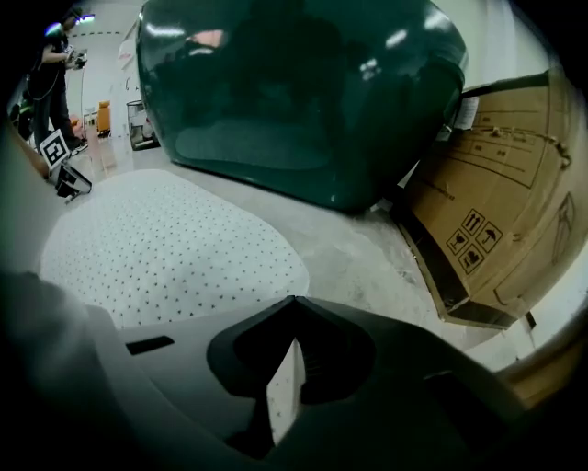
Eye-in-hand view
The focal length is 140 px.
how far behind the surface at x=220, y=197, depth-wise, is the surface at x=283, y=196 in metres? 0.075 m
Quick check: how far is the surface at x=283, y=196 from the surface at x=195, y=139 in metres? 0.287 m
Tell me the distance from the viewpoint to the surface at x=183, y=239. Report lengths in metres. 0.171 m
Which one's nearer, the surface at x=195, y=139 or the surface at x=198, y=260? the surface at x=198, y=260
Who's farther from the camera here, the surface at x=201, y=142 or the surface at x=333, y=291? the surface at x=201, y=142
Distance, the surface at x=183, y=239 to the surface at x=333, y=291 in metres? 0.228 m
